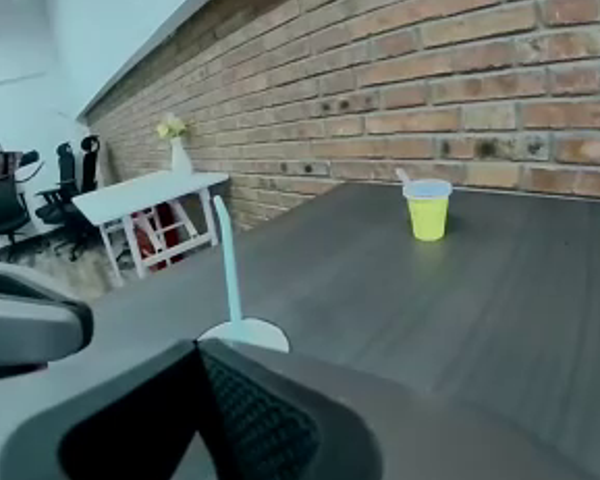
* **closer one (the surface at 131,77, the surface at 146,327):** surface at 146,327
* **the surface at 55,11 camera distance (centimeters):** 223
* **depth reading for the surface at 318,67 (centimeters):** 82
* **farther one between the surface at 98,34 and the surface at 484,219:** surface at 98,34
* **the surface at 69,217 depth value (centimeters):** 275
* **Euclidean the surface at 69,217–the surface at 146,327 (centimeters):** 326
